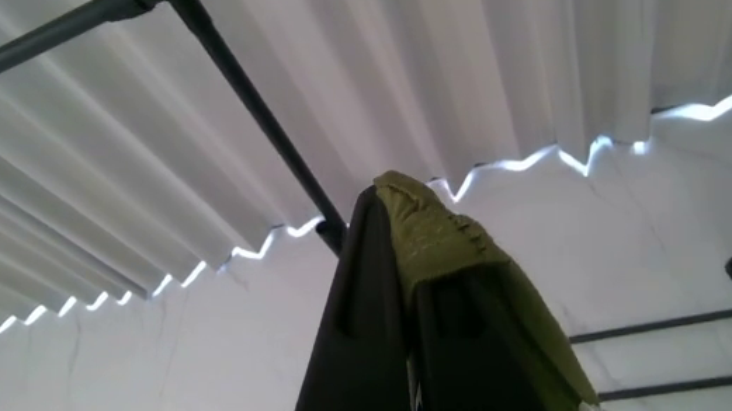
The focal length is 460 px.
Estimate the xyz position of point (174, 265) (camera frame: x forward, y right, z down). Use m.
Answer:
(1.802, -0.766, 0.243)

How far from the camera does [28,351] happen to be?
1.966 metres

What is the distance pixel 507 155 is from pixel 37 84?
1.416m

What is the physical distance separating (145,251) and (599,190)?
5.255 ft

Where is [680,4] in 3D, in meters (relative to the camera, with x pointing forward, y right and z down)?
(1.156, 0.786, -0.503)

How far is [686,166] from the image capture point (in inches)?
52.33

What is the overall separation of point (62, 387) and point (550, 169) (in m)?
2.012

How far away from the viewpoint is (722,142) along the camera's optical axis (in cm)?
133.0

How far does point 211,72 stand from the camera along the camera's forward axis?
1.217m

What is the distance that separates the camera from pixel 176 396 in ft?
5.023

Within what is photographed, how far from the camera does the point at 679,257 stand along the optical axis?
1.186 meters

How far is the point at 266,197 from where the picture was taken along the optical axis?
5.336ft

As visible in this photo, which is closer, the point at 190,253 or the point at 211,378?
the point at 211,378

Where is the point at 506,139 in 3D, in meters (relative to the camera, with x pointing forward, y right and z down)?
(1.479, 0.452, -0.212)

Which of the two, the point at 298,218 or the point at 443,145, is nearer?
the point at 443,145

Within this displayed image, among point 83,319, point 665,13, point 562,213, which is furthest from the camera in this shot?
point 83,319

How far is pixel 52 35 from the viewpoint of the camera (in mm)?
422

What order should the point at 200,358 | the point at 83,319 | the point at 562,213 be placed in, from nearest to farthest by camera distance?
the point at 562,213 → the point at 200,358 → the point at 83,319

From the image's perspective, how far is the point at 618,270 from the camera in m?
1.225

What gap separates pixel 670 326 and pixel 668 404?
184 millimetres

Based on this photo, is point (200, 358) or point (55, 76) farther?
point (200, 358)

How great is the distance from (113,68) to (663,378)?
1564 millimetres

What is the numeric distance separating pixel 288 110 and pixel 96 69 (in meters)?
0.525
